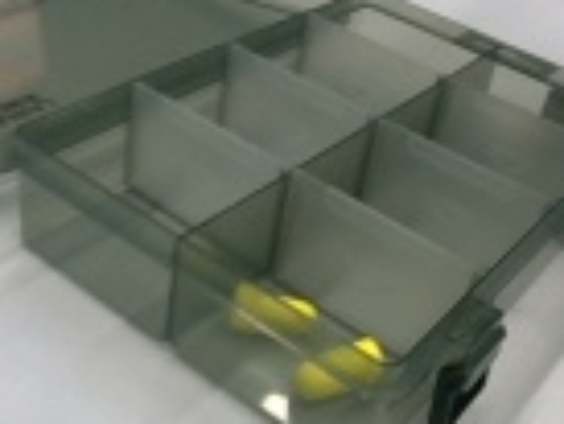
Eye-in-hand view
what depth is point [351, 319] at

It's about 26.7 cm away.

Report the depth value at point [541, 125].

The depth is 31.0 cm.

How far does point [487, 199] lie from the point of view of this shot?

27.8 cm or so.

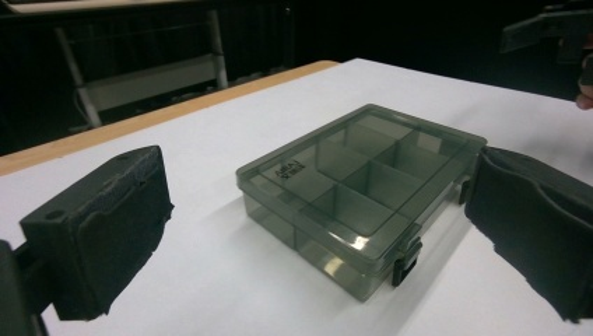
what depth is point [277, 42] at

It's about 239.9 cm away.

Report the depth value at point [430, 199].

The depth is 21.7 cm.

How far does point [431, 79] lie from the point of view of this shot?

58.4 cm or so.

